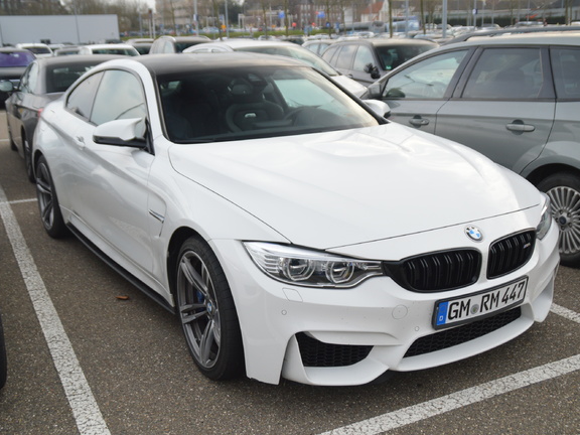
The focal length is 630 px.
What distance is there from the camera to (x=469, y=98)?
524cm

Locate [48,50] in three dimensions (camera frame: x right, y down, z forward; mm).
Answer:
(-11266, -7786, 29376)

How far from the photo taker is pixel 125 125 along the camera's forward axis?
3670mm

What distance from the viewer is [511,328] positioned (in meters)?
3.00

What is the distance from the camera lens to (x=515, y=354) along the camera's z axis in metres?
3.25

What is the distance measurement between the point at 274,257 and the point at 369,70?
845cm

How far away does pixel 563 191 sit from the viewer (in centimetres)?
450

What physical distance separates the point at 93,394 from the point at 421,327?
161 centimetres

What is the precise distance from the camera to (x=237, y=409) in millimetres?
2868

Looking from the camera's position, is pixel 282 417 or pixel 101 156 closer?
pixel 282 417

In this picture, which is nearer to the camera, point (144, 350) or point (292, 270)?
point (292, 270)

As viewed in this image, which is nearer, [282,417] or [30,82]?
[282,417]

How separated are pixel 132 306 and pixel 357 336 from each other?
1962mm

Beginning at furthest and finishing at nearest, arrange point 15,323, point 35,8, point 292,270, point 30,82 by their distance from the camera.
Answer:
point 35,8 > point 30,82 > point 15,323 > point 292,270

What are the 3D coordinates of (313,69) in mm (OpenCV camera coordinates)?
(175, -1087, 4616)

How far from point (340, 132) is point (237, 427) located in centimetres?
196

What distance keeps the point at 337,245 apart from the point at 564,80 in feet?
9.42

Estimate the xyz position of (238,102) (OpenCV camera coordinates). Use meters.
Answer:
(-0.33, -0.73, 3.95)

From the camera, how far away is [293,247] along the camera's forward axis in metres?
2.63

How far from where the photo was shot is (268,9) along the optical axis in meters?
62.6

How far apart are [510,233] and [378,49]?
8.77m

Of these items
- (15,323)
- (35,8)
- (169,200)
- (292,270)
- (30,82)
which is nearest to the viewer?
(292,270)

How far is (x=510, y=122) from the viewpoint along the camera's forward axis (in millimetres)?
4808
